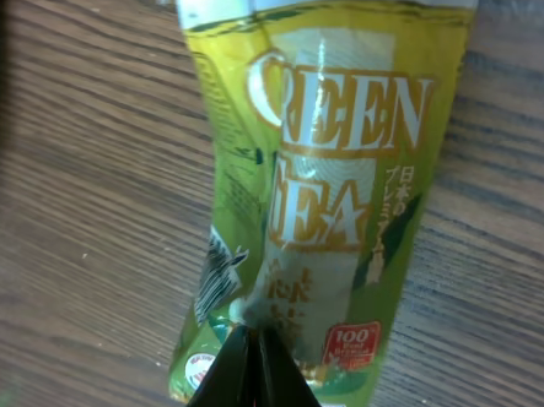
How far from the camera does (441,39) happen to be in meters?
0.071

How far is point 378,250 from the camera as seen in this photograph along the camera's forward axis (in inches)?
3.14

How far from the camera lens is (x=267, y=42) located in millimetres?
73

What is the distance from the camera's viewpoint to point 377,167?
0.073 meters

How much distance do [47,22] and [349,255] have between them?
12.5 cm

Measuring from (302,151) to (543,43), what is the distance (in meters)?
0.065

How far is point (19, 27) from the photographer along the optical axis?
0.435 ft

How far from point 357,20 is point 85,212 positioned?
13.1 cm

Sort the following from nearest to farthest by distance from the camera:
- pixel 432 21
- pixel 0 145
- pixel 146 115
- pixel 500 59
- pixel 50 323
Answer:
pixel 432 21 < pixel 500 59 < pixel 146 115 < pixel 0 145 < pixel 50 323

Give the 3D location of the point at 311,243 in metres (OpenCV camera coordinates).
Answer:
(0.007, 0.008, 0.075)

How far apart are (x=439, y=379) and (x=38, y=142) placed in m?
0.168

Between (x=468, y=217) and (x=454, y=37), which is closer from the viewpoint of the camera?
(x=454, y=37)

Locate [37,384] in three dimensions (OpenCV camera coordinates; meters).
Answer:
(-0.135, 0.105, 0.222)

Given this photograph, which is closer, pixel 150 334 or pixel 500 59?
pixel 500 59

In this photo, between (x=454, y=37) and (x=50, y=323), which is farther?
(x=50, y=323)

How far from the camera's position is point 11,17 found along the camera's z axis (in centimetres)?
13.2

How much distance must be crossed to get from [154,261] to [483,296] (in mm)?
113

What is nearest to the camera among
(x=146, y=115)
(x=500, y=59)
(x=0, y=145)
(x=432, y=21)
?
(x=432, y=21)

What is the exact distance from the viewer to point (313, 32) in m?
0.067

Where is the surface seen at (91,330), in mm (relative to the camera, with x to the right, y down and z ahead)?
(-85, 60, 184)

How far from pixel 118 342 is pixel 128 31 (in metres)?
0.135

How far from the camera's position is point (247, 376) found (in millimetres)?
73

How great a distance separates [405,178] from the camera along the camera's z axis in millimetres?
77
